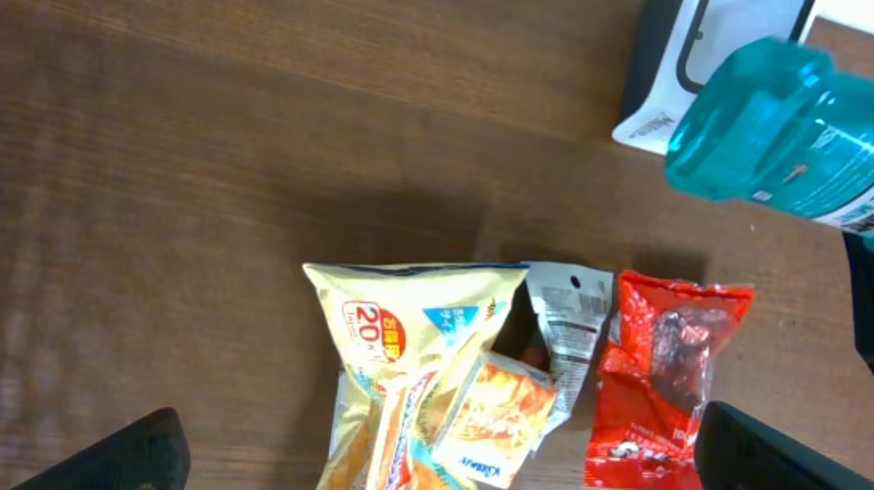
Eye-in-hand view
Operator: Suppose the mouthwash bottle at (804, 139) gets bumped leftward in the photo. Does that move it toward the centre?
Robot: yes
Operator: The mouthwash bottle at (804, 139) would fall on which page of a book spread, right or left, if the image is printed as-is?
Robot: right
